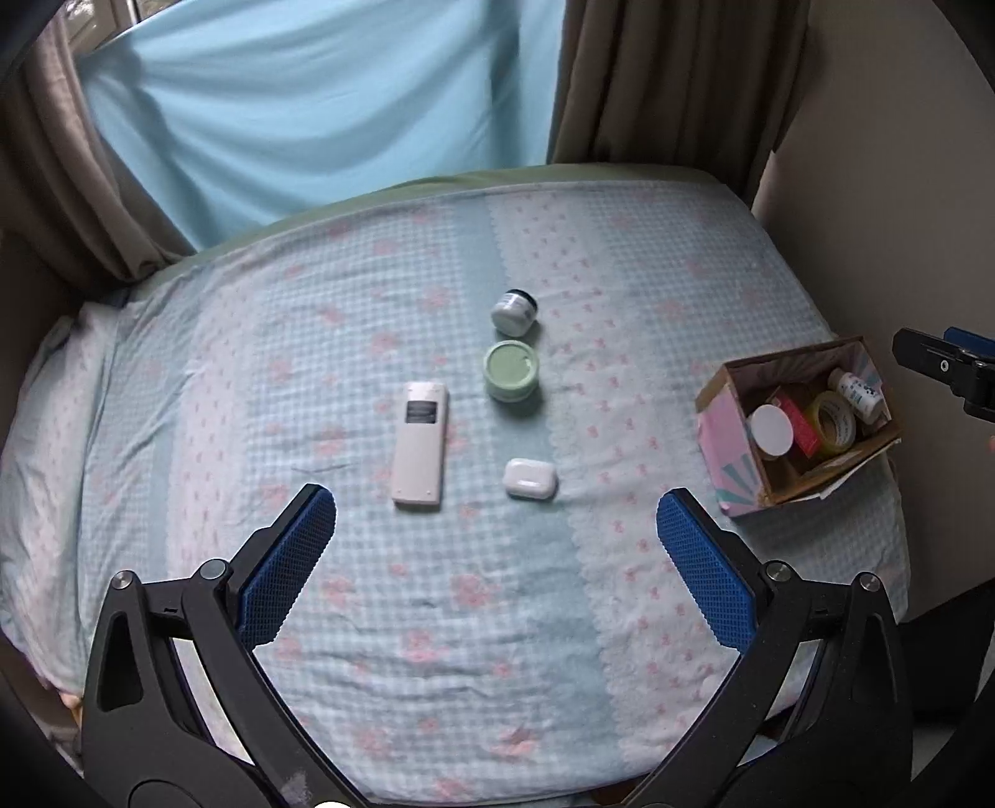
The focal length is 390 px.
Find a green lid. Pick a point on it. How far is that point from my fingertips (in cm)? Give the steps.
Where the fingertips would meet: pixel (497, 481), depth ≈ 13.1 cm
Green lid: pixel (509, 363), depth ≈ 47.1 cm
Ahead = object depth - fingertip depth = 47.1 - 13.1 = 34.0 cm
Right of the fingertips ≈ 1.5 cm
Down from the fingertips ≈ -5.7 cm
Straight-line distance = √(ahead² + right² + down²) = √(34.0² + 1.5² + (-5.7)²) = 34.5 cm
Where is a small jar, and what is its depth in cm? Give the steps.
Position in the image: (513, 315)
Edge pixels: (500, 331), (528, 294)
Apparent size = √((528 - 500)² + (331 - 294)²) = 46 px
Physical size ≈ 6.3 cm
Depth = focal length · physical size / apparent size = 390 · 6.3 / 46 = 53.4 cm
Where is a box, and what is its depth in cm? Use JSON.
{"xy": [747, 483], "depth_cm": 35.0}
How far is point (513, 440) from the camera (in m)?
0.464
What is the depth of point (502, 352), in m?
0.477
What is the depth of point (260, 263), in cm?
62.9
